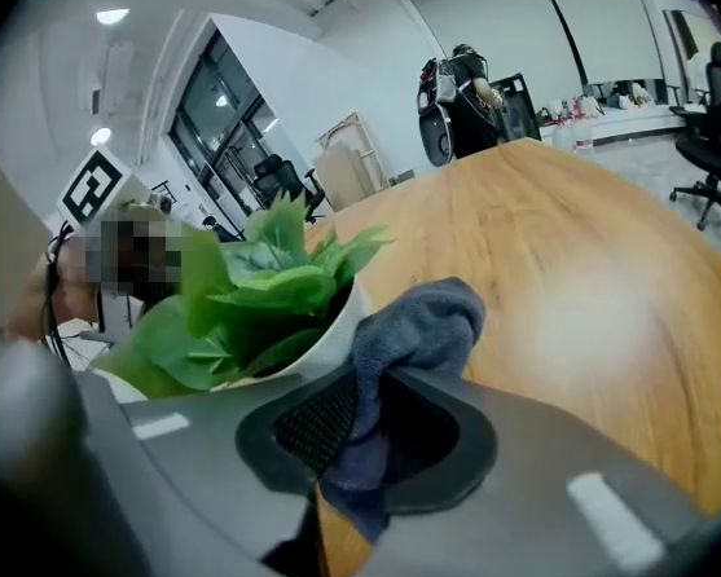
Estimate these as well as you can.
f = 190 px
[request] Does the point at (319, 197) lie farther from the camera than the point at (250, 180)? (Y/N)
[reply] N
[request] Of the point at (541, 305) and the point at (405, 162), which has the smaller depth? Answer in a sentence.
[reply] The point at (541, 305) is closest.
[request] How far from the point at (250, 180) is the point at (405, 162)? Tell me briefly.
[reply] Somewhere around 12.1 feet.
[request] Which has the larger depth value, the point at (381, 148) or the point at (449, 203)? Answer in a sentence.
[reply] The point at (381, 148) sits farther back.
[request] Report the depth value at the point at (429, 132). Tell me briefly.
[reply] Somewhere near 3.9 feet.
